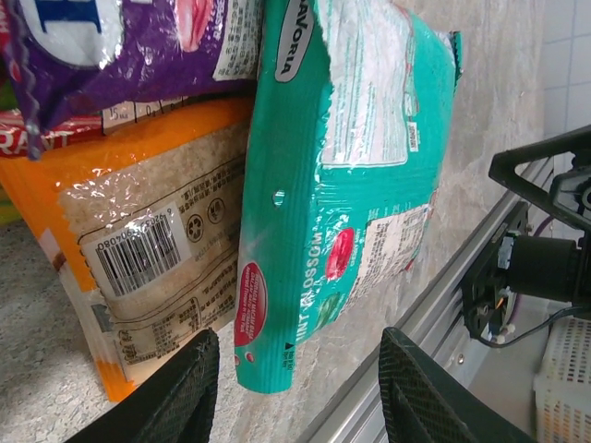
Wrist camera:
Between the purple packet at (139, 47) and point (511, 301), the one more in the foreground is the purple packet at (139, 47).
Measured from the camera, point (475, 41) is 0.300 m away.
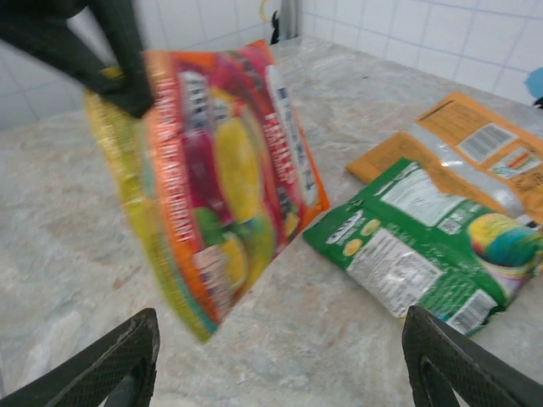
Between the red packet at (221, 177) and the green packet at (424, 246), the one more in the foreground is the red packet.
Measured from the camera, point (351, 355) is 0.245 m away.
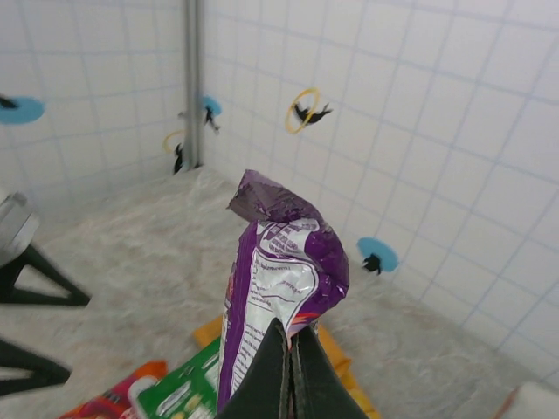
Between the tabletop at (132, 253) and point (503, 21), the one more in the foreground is point (503, 21).
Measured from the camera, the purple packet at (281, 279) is 0.097 m away.
